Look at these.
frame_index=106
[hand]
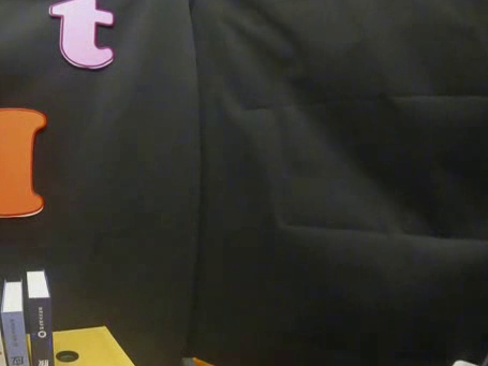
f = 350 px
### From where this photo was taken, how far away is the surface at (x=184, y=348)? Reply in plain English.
The surface at (x=184, y=348) is at a depth of 94.2cm.

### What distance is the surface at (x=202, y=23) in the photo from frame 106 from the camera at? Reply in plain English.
The surface at (x=202, y=23) in the photo from frame 106 is at a depth of 99.2cm.

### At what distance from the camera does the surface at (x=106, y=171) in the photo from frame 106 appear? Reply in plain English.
The distance between the lens and the surface at (x=106, y=171) in the photo from frame 106 is 79.4cm.

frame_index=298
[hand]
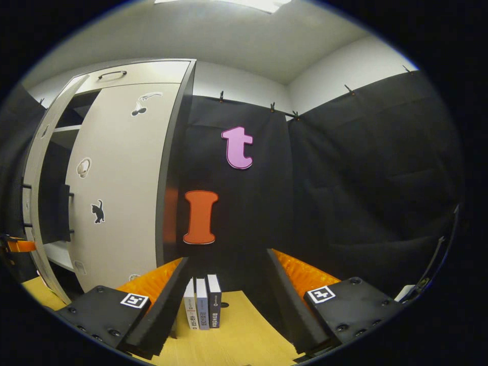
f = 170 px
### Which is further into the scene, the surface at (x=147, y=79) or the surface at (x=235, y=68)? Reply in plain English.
In this photo, of the surface at (x=147, y=79) and the surface at (x=235, y=68), the more distant one is the surface at (x=235, y=68).

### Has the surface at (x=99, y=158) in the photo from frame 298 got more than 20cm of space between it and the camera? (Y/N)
Y.

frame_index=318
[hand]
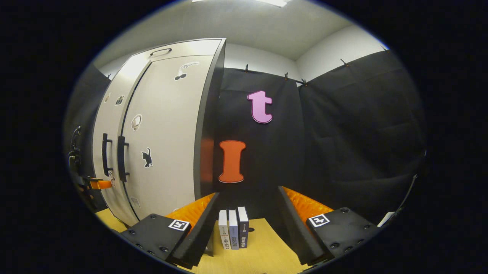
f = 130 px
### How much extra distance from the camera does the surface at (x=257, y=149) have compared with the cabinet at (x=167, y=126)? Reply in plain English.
From the viewpoint, the surface at (x=257, y=149) is farther than the cabinet at (x=167, y=126) by approximately 50.6cm.

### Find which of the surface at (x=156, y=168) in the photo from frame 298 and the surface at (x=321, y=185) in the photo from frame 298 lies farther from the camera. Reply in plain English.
Given the surface at (x=156, y=168) in the photo from frame 298 and the surface at (x=321, y=185) in the photo from frame 298, the farther one from the lens is the surface at (x=321, y=185) in the photo from frame 298.

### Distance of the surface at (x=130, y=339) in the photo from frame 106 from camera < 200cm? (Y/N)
Y.

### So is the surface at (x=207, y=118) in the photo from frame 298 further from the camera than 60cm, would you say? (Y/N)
Y.

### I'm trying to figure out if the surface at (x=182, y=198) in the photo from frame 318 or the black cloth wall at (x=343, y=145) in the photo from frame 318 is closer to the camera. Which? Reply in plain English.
Looking at the surface at (x=182, y=198) in the photo from frame 318 and the black cloth wall at (x=343, y=145) in the photo from frame 318, what sits nearer the lens is the surface at (x=182, y=198) in the photo from frame 318.

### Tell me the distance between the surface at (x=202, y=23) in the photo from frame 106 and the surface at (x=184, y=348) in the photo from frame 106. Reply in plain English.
The direct distance between the surface at (x=202, y=23) in the photo from frame 106 and the surface at (x=184, y=348) in the photo from frame 106 works out to 115.0cm.

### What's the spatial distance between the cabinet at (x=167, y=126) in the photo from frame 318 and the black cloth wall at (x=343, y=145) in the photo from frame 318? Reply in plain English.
From the cabinet at (x=167, y=126) in the photo from frame 318 to the black cloth wall at (x=343, y=145) in the photo from frame 318 it is 84.8cm.

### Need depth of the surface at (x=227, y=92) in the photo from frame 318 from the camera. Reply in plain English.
Looking through the camera, the surface at (x=227, y=92) in the photo from frame 318 is about 80.5cm away.

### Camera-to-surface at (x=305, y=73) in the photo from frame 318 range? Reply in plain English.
The range from the camera to the surface at (x=305, y=73) in the photo from frame 318 is 130.3cm.

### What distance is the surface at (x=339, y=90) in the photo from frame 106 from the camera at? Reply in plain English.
The surface at (x=339, y=90) in the photo from frame 106 has a depth from the camera of 79.3cm.

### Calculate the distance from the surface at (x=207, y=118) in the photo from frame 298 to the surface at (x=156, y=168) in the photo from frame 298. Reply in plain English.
The 3D distance between the surface at (x=207, y=118) in the photo from frame 298 and the surface at (x=156, y=168) in the photo from frame 298 comes to 69.9cm.

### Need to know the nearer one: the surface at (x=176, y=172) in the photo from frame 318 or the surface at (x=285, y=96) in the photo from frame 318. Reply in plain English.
Depth-wise, of the surface at (x=176, y=172) in the photo from frame 318 and the surface at (x=285, y=96) in the photo from frame 318, the nearer is the surface at (x=176, y=172) in the photo from frame 318.

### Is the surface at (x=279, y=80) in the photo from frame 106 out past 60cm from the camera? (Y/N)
Y.

